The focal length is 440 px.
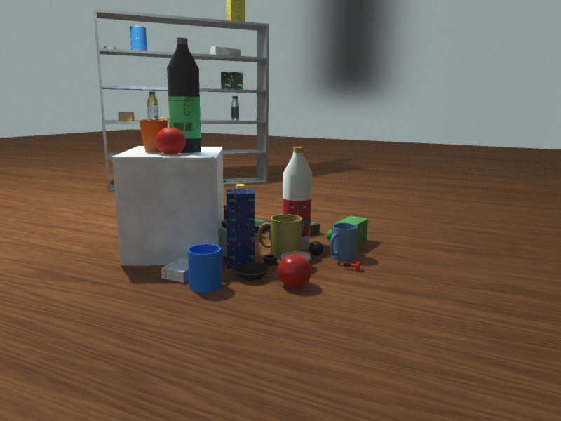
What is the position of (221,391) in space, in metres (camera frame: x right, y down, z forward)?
(-0.092, 0.282, 0.683)

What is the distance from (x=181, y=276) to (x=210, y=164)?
0.979ft

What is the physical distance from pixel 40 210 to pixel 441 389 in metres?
1.675

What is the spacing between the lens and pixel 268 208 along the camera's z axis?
6.200 ft

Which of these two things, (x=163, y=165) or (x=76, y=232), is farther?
(x=76, y=232)

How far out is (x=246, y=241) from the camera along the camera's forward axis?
1.176m

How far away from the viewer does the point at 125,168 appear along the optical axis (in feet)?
3.735

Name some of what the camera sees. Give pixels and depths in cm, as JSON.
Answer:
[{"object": "bottle", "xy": [184, 96], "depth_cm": 120.9}, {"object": "nut", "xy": [270, 259], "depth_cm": 121.1}, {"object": "bowl", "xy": [251, 270], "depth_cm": 116.0}]

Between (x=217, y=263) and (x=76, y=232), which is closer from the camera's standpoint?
(x=217, y=263)

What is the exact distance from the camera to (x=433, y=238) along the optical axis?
4.909 ft

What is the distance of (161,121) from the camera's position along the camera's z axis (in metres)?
1.220

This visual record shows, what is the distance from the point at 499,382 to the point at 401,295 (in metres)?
0.340

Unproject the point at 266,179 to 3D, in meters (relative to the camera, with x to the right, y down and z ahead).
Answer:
(-0.076, -0.170, 2.449)

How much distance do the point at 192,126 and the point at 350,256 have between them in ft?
1.909

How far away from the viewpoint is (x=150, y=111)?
7.213 feet

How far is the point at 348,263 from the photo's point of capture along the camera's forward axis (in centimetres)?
120.0

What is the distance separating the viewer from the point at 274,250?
1.272 metres

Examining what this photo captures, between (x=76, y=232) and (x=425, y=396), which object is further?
(x=76, y=232)
